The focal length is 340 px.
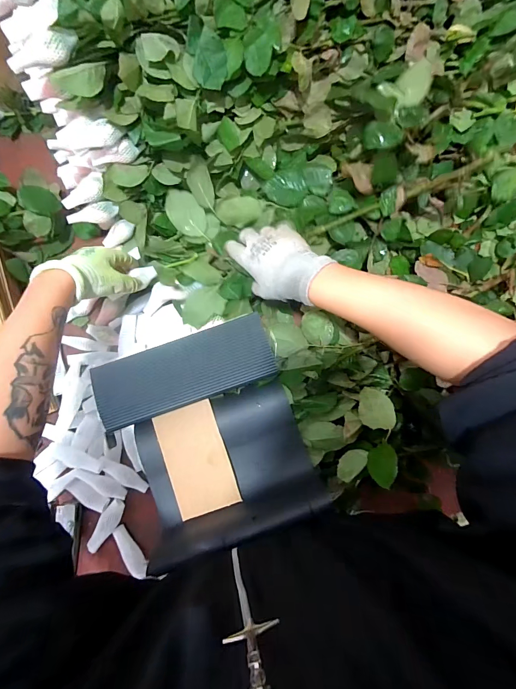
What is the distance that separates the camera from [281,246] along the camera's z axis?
0.42 meters

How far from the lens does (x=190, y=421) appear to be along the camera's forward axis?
444 mm

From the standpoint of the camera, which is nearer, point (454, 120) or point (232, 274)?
point (232, 274)

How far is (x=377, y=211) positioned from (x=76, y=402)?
55.1 centimetres

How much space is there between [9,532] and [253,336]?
275 mm

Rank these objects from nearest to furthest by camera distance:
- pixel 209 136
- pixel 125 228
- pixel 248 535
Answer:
pixel 248 535, pixel 209 136, pixel 125 228

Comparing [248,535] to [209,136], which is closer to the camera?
[248,535]

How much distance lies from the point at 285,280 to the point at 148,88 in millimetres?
315

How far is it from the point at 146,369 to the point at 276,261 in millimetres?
204

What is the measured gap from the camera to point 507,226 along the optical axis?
2.012ft

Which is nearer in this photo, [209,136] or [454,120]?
[209,136]

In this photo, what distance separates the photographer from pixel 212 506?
1.418 feet

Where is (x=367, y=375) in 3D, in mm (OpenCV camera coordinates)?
(151, 44, 481)

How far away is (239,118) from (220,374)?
382 mm

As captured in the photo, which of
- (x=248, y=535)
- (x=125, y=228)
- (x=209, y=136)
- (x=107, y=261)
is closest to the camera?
(x=248, y=535)

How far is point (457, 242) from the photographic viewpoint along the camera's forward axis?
0.53 meters

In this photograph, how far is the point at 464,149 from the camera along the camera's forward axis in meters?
0.60

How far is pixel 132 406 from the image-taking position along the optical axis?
15.31 inches

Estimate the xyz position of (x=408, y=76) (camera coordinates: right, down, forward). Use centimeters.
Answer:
(21.2, -38.3, 49.0)

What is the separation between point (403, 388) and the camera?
468 mm

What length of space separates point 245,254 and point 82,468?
413mm

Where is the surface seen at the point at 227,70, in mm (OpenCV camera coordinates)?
(-42, -358, 434)

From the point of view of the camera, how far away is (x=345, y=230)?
20.43 inches
